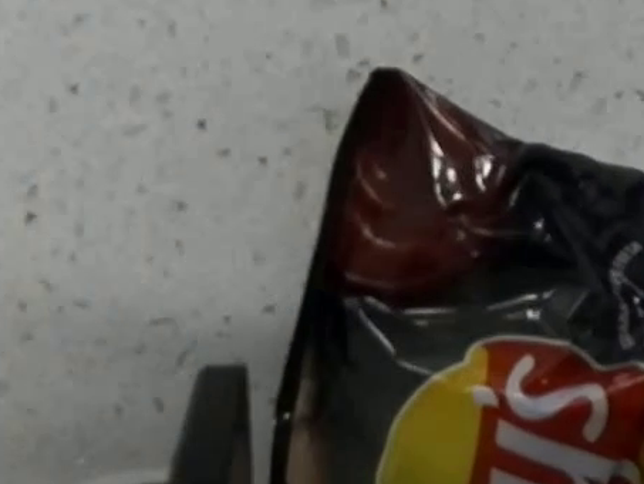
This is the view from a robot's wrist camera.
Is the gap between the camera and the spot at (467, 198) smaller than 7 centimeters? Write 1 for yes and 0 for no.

0

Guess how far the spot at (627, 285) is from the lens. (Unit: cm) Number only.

16.3

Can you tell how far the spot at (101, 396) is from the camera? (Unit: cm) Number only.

19.6

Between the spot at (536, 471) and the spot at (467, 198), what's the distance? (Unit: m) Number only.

0.045

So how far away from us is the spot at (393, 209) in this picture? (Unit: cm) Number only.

17.3

